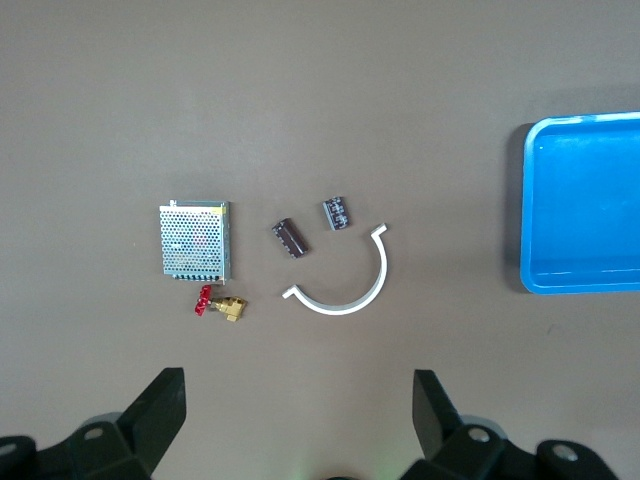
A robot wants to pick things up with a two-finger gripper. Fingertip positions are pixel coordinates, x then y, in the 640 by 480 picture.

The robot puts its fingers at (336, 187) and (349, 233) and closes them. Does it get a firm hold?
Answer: Yes

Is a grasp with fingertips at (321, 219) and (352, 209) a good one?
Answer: Yes

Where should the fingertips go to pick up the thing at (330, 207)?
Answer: [[322, 218], [350, 207]]

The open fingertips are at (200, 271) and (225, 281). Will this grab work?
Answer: No

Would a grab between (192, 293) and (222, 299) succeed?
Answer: Yes

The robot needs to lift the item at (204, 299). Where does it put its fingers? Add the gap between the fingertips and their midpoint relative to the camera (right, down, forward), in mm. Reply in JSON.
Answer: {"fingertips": [[196, 294], [218, 299]], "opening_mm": 37, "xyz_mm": [-194, 88, 648]}

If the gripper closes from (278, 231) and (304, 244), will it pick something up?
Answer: No

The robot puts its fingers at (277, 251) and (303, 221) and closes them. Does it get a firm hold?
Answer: Yes

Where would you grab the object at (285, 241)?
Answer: [[280, 246], [303, 229]]

